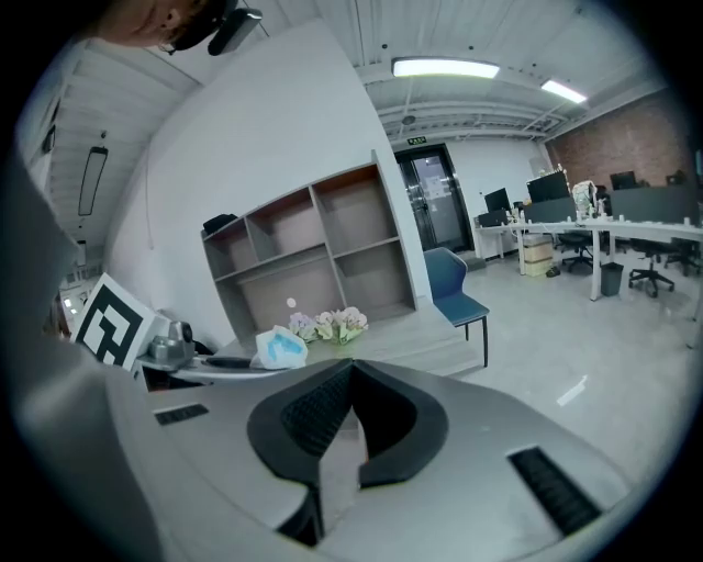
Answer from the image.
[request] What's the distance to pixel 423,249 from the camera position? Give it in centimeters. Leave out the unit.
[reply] 321.4
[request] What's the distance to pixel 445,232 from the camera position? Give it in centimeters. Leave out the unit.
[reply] 306.9
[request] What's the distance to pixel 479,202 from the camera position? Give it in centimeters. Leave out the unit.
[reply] 273.4
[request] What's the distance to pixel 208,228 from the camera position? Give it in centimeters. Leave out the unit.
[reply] 63.7
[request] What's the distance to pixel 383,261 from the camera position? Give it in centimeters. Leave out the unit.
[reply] 70.9
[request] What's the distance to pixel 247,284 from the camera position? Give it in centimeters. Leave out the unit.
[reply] 81.7
